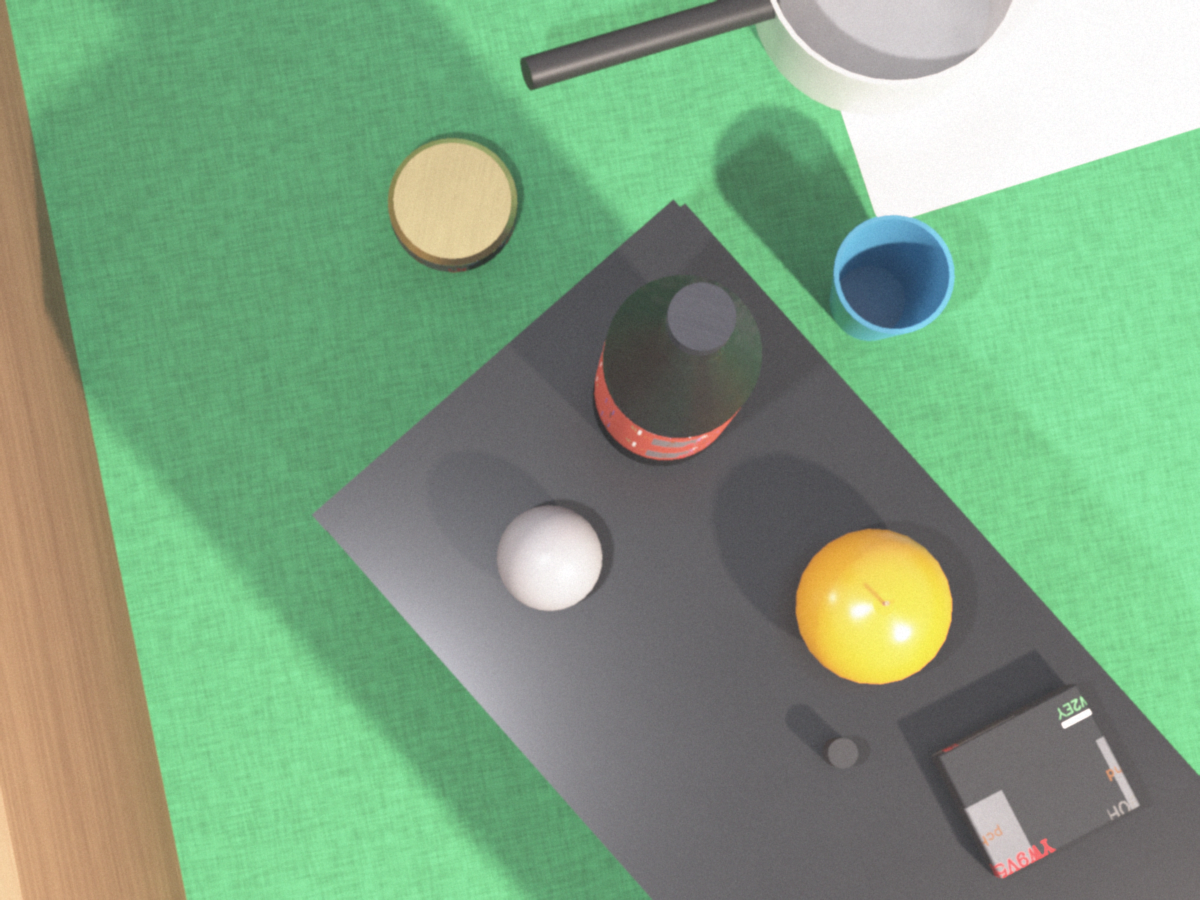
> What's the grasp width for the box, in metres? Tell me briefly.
The box: about 0.09 m.
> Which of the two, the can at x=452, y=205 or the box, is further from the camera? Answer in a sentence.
The can sits farther back.
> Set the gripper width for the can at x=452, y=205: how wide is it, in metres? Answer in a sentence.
I'd say 0.08 m.
